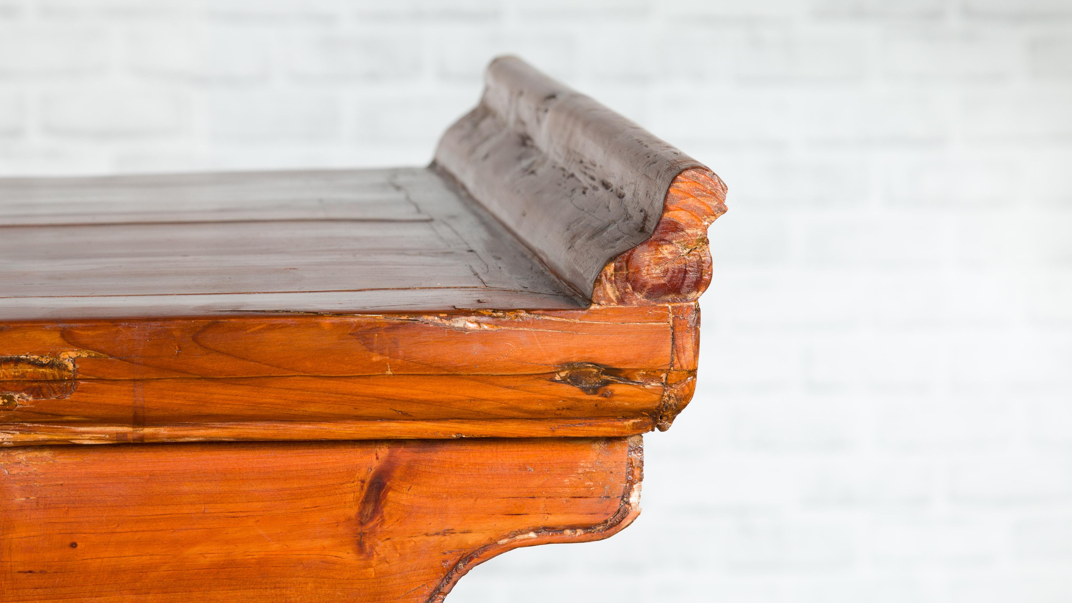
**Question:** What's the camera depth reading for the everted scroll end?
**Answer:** The camera is 904 millimeters from the everted scroll end.

